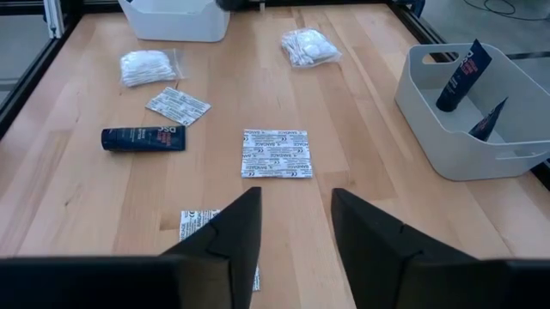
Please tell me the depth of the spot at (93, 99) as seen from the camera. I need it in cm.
roughly 44.2 centimeters
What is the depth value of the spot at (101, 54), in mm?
roughly 524 millimeters
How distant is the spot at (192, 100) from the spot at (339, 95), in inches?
roughly 9.3 inches
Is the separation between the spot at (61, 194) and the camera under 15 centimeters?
no
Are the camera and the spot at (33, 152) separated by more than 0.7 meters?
no
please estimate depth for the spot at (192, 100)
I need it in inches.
roughly 17.4 inches
